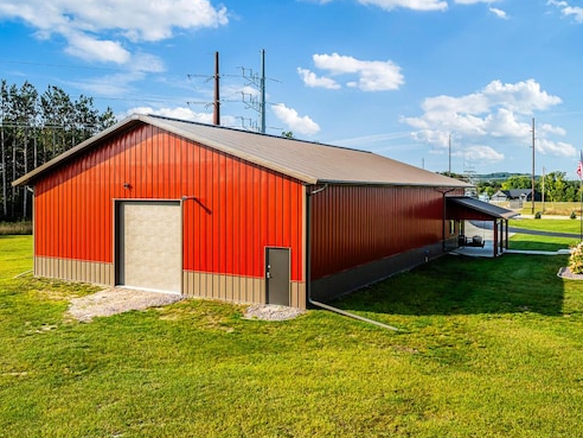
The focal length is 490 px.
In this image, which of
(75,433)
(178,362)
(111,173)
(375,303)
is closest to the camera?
(75,433)

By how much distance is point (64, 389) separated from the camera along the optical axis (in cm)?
795

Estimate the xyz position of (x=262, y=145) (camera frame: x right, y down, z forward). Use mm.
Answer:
(-1002, -2541, 16980)

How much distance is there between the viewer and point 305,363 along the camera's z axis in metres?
9.06

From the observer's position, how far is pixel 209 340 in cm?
1053

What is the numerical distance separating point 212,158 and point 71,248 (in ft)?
22.5

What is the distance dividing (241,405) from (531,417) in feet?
13.6

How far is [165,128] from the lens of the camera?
48.6 feet

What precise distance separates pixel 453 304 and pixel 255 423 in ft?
28.9

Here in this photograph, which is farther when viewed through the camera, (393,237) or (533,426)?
(393,237)

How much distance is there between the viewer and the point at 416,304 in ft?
45.7

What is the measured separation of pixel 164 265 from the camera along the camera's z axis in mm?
15431

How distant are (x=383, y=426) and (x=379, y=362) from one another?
2512mm

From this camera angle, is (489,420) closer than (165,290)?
Yes

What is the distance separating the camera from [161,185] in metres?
15.4

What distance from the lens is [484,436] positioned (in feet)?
20.9

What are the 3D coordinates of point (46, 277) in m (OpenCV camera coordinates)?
(-8.87, 2.10, 17.91)

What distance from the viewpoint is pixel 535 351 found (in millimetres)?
9681

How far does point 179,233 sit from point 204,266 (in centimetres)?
147

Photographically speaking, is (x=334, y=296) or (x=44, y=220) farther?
(x=44, y=220)

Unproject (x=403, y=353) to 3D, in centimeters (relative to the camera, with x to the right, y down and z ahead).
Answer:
(221, 264, 967)

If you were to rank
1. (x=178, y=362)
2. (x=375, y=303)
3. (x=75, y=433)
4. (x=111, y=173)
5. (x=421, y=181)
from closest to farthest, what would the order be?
(x=75, y=433) < (x=178, y=362) < (x=375, y=303) < (x=111, y=173) < (x=421, y=181)

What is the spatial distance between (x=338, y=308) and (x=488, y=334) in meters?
3.88
